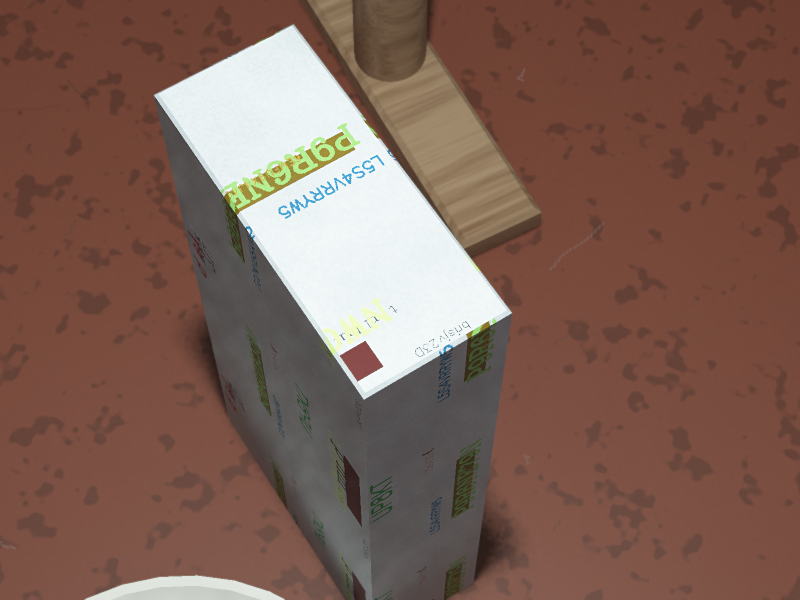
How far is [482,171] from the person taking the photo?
1.765 ft

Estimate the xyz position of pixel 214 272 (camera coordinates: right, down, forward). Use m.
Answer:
(-0.046, -0.007, 0.394)

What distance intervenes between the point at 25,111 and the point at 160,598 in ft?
0.636

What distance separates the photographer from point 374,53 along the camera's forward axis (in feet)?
1.778

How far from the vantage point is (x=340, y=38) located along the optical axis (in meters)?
0.563

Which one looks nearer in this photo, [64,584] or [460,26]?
[64,584]

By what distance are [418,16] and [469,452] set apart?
197mm

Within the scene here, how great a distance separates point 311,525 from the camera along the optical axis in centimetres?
46.5

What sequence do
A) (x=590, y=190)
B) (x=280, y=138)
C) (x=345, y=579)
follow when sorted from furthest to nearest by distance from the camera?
(x=590, y=190) > (x=345, y=579) > (x=280, y=138)

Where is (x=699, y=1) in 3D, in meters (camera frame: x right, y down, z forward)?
(0.109, -0.109, 0.586)

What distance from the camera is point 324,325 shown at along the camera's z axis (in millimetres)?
322

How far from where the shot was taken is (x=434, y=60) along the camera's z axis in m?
0.559

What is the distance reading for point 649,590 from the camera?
1.587 feet

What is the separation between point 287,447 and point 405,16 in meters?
0.164

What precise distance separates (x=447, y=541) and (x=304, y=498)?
4.5 cm

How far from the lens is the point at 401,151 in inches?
21.43

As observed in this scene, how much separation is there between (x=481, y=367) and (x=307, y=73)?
75 mm

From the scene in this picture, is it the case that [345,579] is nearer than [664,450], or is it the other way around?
[345,579]

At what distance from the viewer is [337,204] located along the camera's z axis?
0.335m

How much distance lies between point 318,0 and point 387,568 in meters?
0.234

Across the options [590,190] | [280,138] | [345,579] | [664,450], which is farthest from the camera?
[590,190]

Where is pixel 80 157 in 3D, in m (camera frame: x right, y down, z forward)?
(-0.110, -0.049, 0.554)
